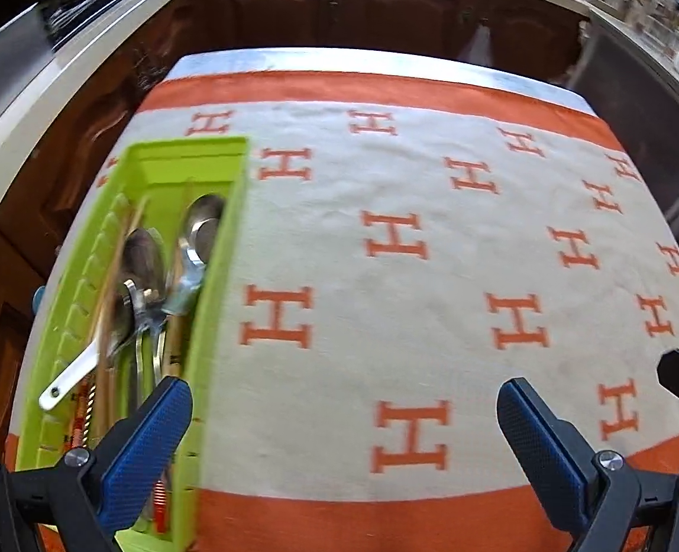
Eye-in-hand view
Input: distance camera the surface at [436, 409]
Output: approx. 21.3 cm
Input: In this picture, how far from the camera is the surface at [281, 318]?
Output: approx. 24.2 cm
Input: Has the surface at [216, 94] got more than 18 cm of space between it and the camera?
Output: yes
Input: Please tell me the depth of the surface at [201, 18] as seen from the camera.
Output: approx. 70.7 cm
Input: Distance from camera: which is greater, the surface at [242, 5] or the surface at [87, 293]?
Output: the surface at [242, 5]
Input: Compute the depth of the surface at [136, 100] in camera coordinates.
Output: approx. 49.0 cm
Input: Give an estimate of the distance between the surface at [87, 293] and the surface at [136, 100].
Output: approx. 43.8 cm
